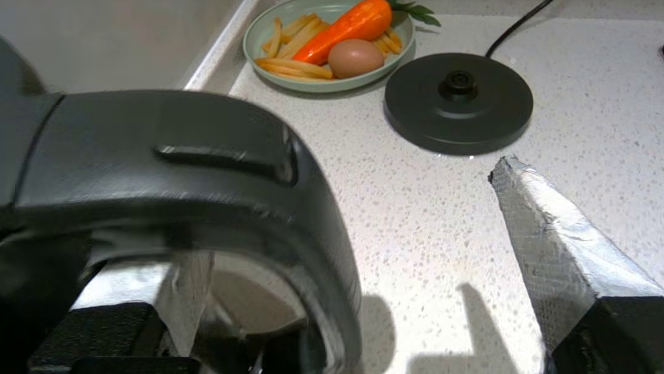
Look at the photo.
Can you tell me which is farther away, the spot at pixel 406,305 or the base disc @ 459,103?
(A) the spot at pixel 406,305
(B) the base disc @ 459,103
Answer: (B) the base disc @ 459,103
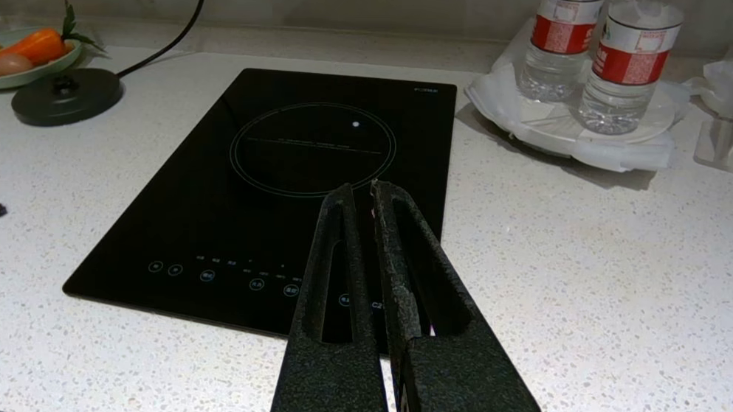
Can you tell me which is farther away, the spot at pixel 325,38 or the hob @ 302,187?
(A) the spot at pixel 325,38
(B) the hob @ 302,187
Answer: (A) the spot at pixel 325,38
